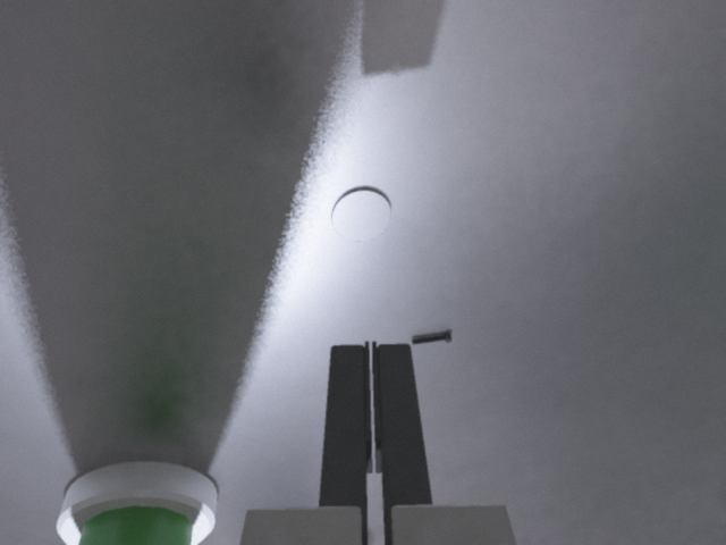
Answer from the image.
range to the coin @ (361,215) (millimeters)	197
d(the spot at (521,425), the coin @ (361,215)) (millimeters)	213
distance from camera to the bolt @ (433,338) (millimeters)	251
the bolt @ (433,338)–the spot at (160,530) distance (millimeters)	190
further back: the spot at (602,2) or the spot at (430,301)	spot at (430,301)
the spot at (65,430) depth (millimeters)	255
the spot at (41,286) depth estimate (millimeters)	196
the spot at (160,530) camera range (millimeters)	271
